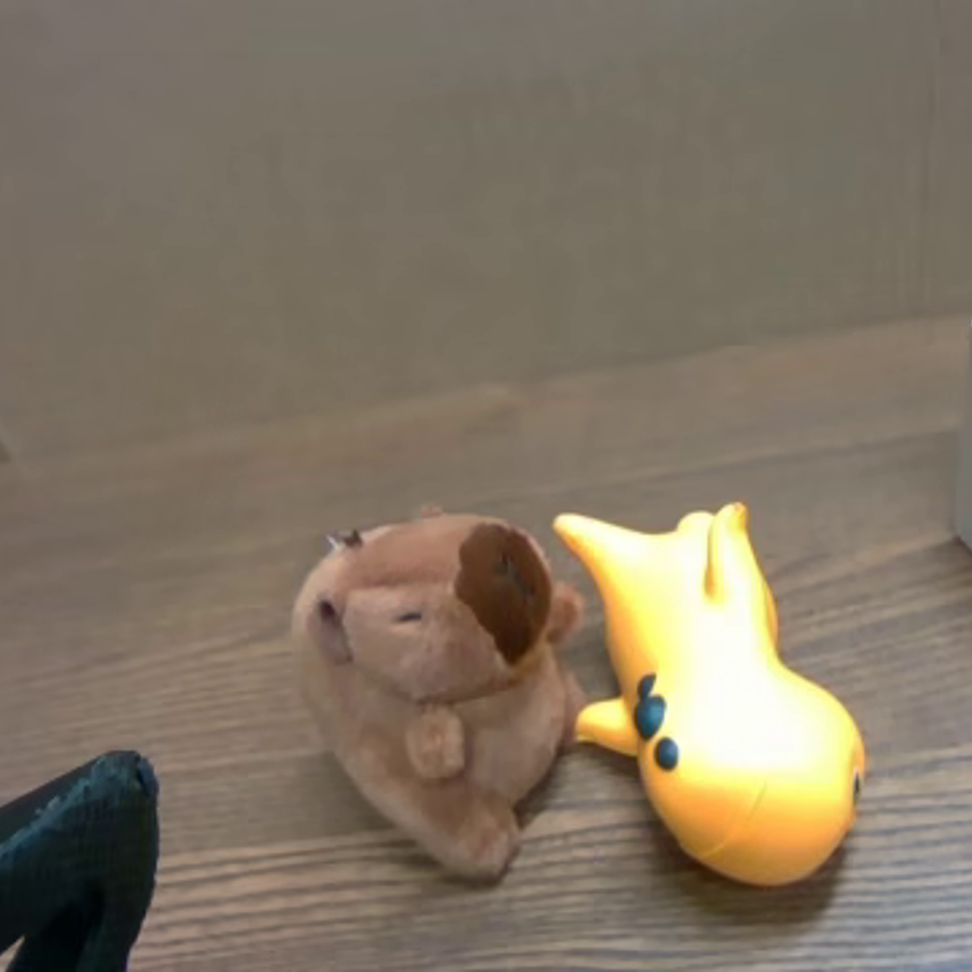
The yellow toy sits 24.3 centimeters from the camera.
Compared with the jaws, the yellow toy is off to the right.
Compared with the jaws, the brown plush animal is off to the left.
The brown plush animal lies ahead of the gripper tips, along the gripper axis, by 12.8 centimeters.
